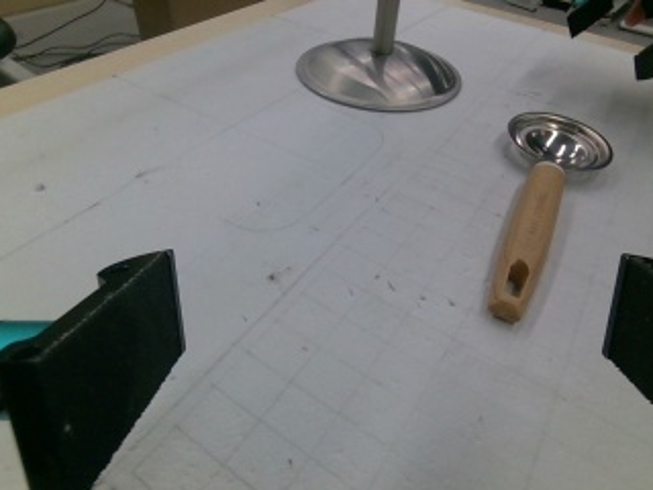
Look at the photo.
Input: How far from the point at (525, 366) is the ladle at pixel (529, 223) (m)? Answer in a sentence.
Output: The actual distance between the ladle at pixel (529, 223) and the point at (525, 366) is close to 0.081 meters.
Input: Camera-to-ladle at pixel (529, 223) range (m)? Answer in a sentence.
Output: Relative to the camera, the ladle at pixel (529, 223) sits at a depth of 0.234 meters.
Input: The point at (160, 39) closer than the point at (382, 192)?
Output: No.
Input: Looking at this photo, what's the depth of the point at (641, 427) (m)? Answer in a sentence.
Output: The point at (641, 427) is at a depth of 0.172 meters.
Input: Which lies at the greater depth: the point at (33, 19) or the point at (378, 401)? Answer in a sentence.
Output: Between the point at (33, 19) and the point at (378, 401), the more distant from the lens is the point at (33, 19).
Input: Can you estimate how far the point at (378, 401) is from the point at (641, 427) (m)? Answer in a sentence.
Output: Taking depth into account, the point at (641, 427) and the point at (378, 401) are 0.108 meters apart.
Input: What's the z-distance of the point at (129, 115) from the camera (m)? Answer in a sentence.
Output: The camera depth at the point at (129, 115) is 0.328 meters.
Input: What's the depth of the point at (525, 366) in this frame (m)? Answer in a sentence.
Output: In this image, the depth of the point at (525, 366) is roughly 0.191 meters.
